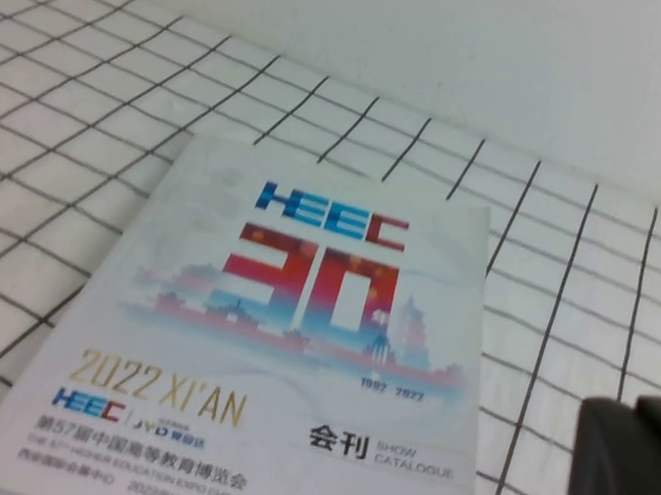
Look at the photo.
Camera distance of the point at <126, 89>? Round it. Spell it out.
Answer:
Fifty-six centimetres.
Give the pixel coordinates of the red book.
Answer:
Not in this picture.
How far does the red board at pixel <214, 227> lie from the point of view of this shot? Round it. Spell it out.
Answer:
Not visible.
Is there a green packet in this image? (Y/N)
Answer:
N.
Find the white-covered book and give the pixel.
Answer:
<290, 312>
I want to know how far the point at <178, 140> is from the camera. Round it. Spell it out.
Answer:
Fifty-three centimetres.
